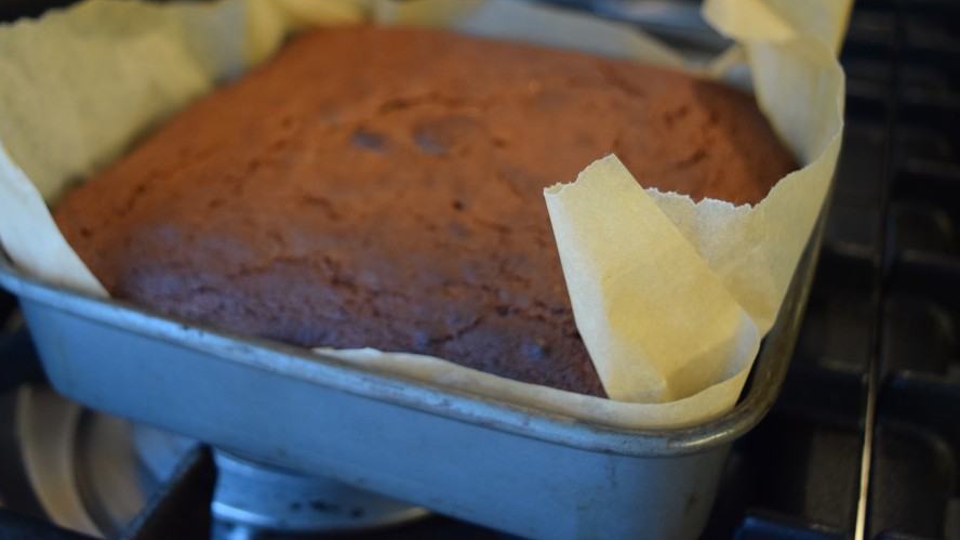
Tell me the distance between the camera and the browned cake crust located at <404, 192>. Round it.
19 inches

